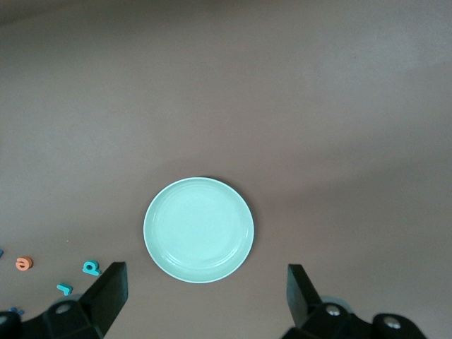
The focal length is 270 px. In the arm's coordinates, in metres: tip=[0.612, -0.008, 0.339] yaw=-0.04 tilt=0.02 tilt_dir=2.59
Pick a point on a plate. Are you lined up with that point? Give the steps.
Plate: at (200, 226)
Spot straight below the gripper: (223, 184)
Gap right in the picture ≈ -0.045 m
Gap up in the picture ≈ -0.081 m
Picture right, in the arm's axes = (cos(yaw), sin(yaw)) = (cos(-0.04), sin(-0.04)) = (0.999, -0.040)
Picture up, in the arm's axes = (-sin(yaw), cos(yaw)) = (0.040, 0.999)
Move = gap right * picture right + gap up * picture up = -0.045 * (0.999, -0.040) + (-0.081) * (0.040, 0.999) = (-0.048, -0.079) m
Target = tip + move = (0.612, -0.008) + (-0.048, -0.079) = (0.564, -0.087) m
Distance to move = sqrt((-0.048)^2 + (-0.079)^2) = 0.092 m
Lined up (within 0.02 m)? 0.092 >= 0.02, so no
